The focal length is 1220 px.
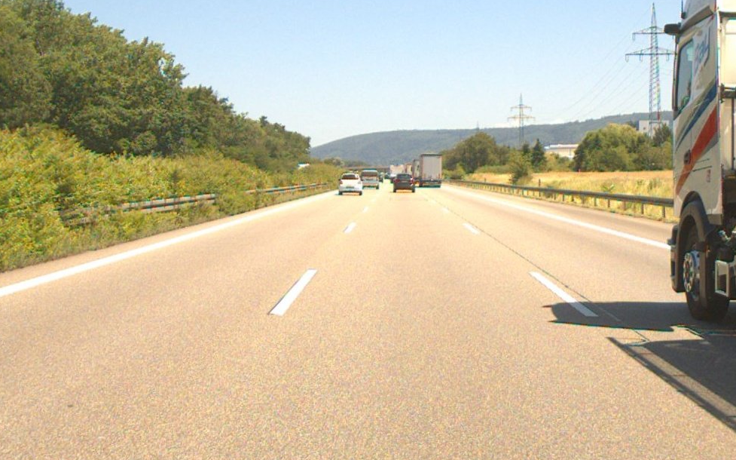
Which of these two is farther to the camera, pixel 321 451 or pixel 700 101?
pixel 700 101

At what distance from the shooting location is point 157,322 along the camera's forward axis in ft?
42.0

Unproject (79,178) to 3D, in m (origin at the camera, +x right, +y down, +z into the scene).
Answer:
(-5.50, -0.95, 23.46)

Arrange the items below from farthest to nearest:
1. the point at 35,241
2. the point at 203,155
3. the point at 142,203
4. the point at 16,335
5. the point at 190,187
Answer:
the point at 203,155 > the point at 190,187 > the point at 142,203 > the point at 35,241 > the point at 16,335

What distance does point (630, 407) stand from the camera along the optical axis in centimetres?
811

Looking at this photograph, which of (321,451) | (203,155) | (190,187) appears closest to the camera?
(321,451)

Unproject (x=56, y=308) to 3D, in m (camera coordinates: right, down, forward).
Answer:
(-3.54, 0.84, 14.11)

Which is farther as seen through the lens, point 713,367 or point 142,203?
point 142,203

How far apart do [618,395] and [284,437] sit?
8.40ft

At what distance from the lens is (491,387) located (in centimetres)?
886

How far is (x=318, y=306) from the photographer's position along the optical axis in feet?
47.0

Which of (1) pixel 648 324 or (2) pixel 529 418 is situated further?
(1) pixel 648 324

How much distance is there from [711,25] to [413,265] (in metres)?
9.13

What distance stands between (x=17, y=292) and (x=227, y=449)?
9462mm

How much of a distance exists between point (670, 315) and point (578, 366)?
4.02 meters

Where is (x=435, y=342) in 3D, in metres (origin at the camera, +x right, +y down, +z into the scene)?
(0.63, 0.99, 11.32)

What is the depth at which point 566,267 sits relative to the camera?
20.4 meters

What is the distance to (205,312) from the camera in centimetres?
1367

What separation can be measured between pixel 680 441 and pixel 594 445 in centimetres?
52

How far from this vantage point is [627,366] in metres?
9.84

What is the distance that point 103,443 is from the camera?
281 inches

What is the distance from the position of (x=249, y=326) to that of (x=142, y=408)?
449 centimetres

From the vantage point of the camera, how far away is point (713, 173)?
12.6m
